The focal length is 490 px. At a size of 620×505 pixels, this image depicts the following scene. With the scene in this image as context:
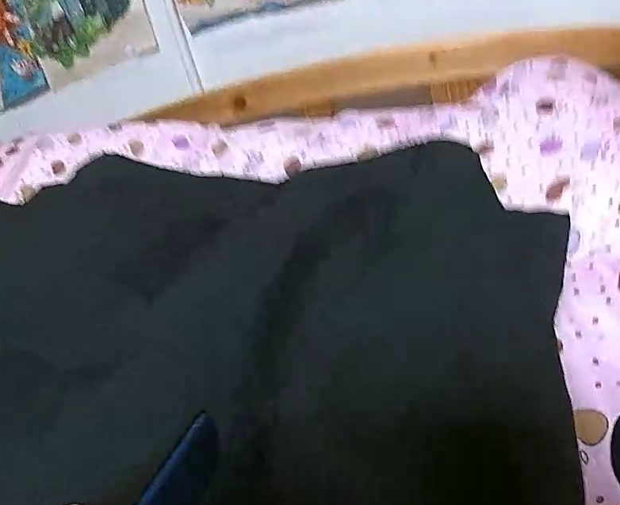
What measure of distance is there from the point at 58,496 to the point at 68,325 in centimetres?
7.8

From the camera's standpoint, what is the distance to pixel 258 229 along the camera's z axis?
22.2cm

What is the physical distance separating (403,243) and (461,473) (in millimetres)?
97

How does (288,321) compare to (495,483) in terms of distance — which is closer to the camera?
(495,483)

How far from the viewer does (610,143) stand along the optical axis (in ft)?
0.968

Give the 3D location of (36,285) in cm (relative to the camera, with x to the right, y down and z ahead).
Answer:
(-13.7, 1.4, 21.5)

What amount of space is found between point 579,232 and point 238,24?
614 millimetres

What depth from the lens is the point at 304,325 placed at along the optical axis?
0.171 m

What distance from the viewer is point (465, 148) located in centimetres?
25.6

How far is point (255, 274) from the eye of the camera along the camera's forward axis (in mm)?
195

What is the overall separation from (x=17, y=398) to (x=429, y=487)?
0.163 m

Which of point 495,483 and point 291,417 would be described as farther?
point 291,417

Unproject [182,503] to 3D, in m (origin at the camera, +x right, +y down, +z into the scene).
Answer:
(-0.030, 0.053, 0.094)

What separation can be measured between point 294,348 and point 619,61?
2.070 feet

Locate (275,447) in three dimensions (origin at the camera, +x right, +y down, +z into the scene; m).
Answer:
(-0.012, 0.059, 0.141)

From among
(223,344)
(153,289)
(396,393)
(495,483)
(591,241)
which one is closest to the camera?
(495,483)

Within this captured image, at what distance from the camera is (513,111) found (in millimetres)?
378

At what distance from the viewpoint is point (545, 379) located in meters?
0.131

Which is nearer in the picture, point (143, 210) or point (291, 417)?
point (291, 417)

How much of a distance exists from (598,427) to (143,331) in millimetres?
191

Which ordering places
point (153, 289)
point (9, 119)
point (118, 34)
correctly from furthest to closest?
1. point (9, 119)
2. point (118, 34)
3. point (153, 289)

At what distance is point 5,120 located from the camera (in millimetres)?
876

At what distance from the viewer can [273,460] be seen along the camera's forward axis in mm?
138
